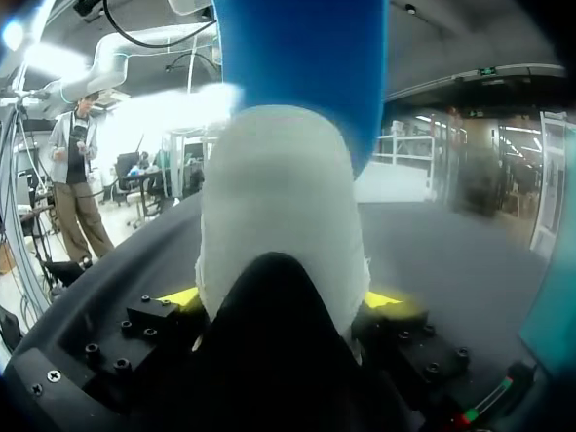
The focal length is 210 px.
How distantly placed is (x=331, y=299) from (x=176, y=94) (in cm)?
519.6

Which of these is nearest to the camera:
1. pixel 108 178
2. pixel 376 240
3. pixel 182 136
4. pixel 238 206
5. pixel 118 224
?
pixel 238 206

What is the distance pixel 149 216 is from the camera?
1780mm

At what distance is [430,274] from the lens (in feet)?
0.555

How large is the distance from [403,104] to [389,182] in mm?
5220

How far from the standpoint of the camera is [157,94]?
3478mm

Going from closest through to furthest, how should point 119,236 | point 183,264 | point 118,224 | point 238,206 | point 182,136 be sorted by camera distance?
1. point 238,206
2. point 183,264
3. point 182,136
4. point 119,236
5. point 118,224

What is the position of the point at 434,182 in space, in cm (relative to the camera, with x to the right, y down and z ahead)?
(242.7, -54.1, 275.6)

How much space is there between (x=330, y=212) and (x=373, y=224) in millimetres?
277

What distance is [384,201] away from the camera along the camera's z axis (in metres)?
0.496

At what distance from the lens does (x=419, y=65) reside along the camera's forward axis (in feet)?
8.253

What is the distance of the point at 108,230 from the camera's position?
6.944 feet

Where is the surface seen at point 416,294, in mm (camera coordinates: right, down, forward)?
(111, 67, 143)

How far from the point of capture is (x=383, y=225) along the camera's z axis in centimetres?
31.8

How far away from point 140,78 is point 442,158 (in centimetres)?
638.9

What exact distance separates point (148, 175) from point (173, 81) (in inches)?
134.51

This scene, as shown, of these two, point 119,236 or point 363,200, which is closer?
point 363,200

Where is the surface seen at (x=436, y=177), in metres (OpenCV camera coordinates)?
(2.459, -0.621, 2.726)

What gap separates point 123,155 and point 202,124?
3.739 meters

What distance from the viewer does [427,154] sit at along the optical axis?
290.3cm

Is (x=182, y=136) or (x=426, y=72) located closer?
(x=182, y=136)

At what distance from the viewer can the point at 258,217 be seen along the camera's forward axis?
2.81 inches
